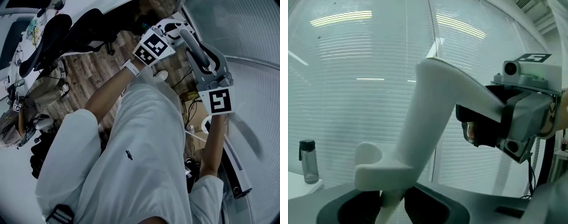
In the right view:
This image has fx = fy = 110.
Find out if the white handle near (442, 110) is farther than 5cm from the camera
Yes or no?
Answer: yes
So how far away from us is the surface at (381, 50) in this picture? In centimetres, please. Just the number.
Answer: 47.8
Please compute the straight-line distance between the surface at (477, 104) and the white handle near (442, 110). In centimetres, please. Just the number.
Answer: 2.9
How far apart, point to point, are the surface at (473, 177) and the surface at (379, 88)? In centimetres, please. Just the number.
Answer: 72.7
